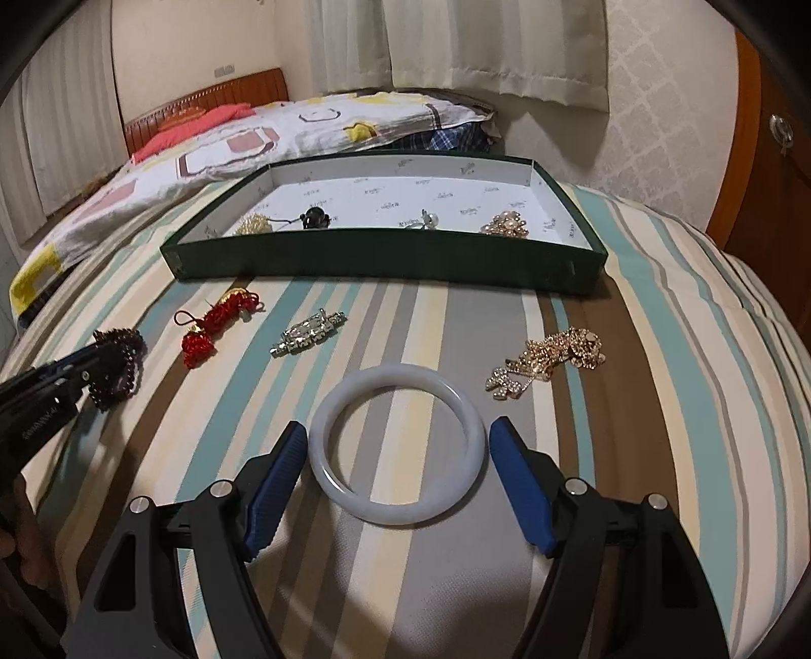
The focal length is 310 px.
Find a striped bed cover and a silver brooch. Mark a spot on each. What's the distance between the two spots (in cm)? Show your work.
Striped bed cover: at (386, 598), depth ≈ 8.1 cm
Silver brooch: at (308, 332), depth ≈ 16.1 cm
Offset in the image plane ≈ 10.3 cm
Depth offset = 16.1 - 8.1 = 8.0 cm
Straight-line distance = sqrt(offset in the image plane^2 + depth offset^2) = sqrt(10.3^2 + 8.0^2) = 13.0 cm
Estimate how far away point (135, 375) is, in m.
0.149
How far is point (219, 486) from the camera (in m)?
0.070
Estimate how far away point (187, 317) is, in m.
0.183
